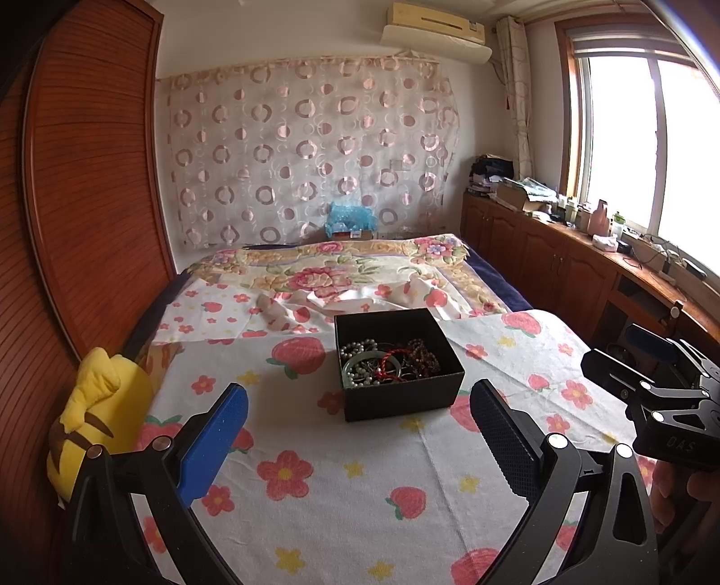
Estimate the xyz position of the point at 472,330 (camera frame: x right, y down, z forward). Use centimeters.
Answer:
(18.2, 3.9, 41.8)

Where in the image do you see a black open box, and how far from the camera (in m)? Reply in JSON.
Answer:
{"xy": [400, 398], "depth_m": 0.268}

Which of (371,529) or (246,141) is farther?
(246,141)

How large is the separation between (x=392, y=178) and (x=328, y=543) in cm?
216.8

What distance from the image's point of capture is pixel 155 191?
896 mm

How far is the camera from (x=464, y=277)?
1.183 metres

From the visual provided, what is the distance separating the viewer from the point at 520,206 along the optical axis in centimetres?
148.9

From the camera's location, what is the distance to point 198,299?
917 millimetres

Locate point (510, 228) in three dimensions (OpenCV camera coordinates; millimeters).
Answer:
(1023, -526, 1619)

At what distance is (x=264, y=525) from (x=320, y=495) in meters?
0.061

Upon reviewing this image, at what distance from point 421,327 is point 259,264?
1096 mm

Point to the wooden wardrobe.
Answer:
(81,202)

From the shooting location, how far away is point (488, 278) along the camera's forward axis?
3.845ft

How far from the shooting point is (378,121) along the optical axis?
1.710 m

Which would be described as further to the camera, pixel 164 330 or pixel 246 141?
pixel 246 141

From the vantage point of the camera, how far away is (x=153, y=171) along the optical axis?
0.850 meters

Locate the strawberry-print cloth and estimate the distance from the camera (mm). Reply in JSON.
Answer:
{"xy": [341, 495], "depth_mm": 208}

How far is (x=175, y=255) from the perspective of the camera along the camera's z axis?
75.32 inches

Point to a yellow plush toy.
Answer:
(90, 418)

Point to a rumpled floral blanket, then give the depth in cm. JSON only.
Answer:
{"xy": [333, 274], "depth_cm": 120.3}

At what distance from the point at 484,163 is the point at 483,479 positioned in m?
2.238

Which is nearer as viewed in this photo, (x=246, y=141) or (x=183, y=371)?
(x=183, y=371)
